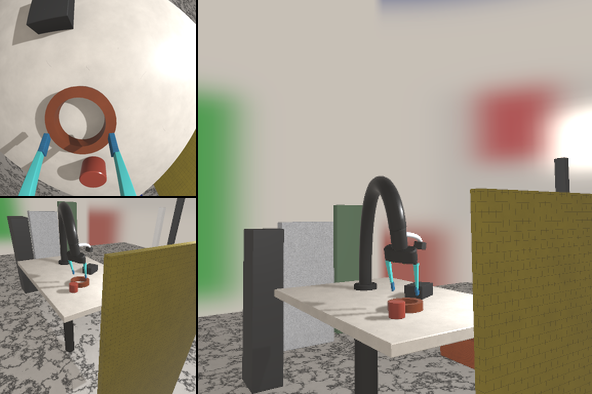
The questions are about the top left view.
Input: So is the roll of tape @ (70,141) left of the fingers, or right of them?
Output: My answer: left.
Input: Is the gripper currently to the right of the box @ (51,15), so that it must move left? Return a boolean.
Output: true
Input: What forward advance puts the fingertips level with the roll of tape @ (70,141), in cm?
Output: Roughly 2.5 cm ahead of the tips.
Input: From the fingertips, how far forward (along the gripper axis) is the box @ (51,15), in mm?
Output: That'd be 71 mm.
